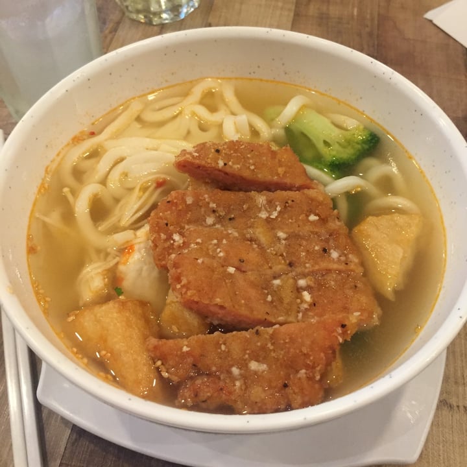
Does the green vegetable seen at [327, 139] appear deeper in the image than the white plate under bowl seen at [267, 449]? Yep.
What's the length of the vector from the green vegetable seen at [327, 139] to pixel [383, 283]? 89 mm.
What's the camera depth reading for the fried tofu puff seen at [119, 343]? 307 mm.
Estimate the distance between the camera and pixel [383, 283]. 335 mm.
Guess how far the fried chicken cutlet seen at [257, 279] is from the lens. 308 mm.
How far into the scene is the breaded chicken piece seen at [262, 257], counting from the camera? 315 mm.
Depth of pixel [128, 289] from the viewer? 332 mm.
